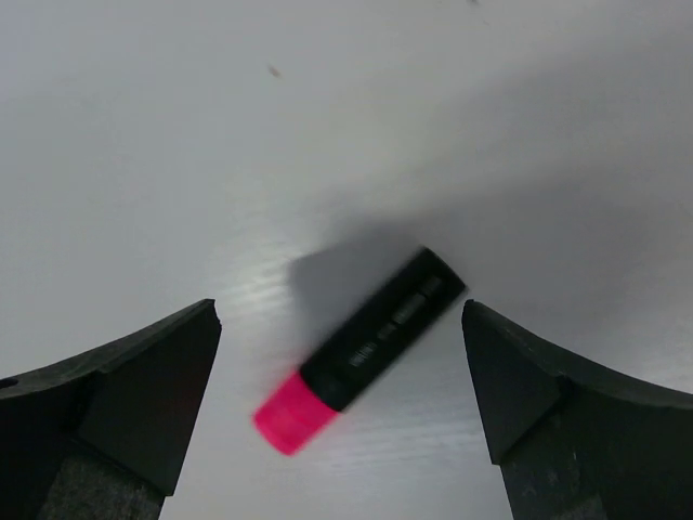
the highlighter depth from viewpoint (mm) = 166
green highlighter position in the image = green highlighter not visible
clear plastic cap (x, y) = not found
